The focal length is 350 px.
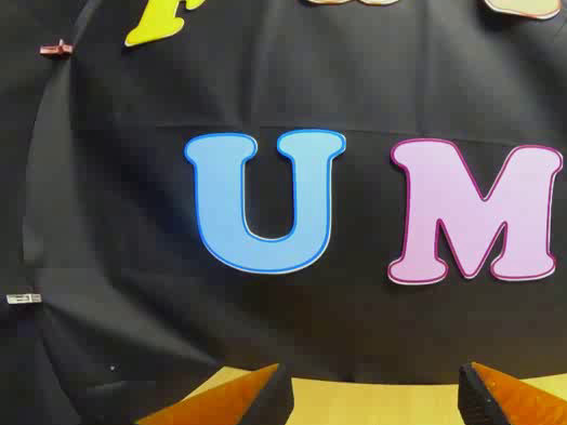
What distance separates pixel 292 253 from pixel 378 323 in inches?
9.55

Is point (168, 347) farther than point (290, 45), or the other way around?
point (168, 347)

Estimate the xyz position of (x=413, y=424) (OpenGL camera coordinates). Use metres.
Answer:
(0.229, -0.494, -0.544)

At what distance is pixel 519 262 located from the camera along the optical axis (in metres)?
0.557

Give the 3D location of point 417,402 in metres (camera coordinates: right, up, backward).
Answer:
(0.268, -0.491, -0.627)

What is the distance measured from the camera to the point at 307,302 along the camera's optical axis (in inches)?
27.27

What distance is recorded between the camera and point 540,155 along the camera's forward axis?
1.750 feet

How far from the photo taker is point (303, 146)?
647mm

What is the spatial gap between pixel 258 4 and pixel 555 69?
2.249 ft

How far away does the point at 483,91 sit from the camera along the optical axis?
22.04 inches

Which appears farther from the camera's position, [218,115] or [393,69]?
[218,115]

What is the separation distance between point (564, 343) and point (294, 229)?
27.08 inches

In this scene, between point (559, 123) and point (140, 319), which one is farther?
point (140, 319)

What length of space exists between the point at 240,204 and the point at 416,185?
13.42 inches

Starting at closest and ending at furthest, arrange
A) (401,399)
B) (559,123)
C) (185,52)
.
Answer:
(559,123)
(401,399)
(185,52)

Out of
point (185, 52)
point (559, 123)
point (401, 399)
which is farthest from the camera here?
point (185, 52)

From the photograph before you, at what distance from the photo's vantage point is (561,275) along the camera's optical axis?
0.536m

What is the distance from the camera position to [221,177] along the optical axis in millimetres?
693

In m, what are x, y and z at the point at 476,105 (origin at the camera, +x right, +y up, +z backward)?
(0.362, 0.243, -0.566)

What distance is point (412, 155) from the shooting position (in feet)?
1.965

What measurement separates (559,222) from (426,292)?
327 millimetres

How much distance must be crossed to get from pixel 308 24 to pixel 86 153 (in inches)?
25.29

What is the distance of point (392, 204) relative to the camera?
618mm
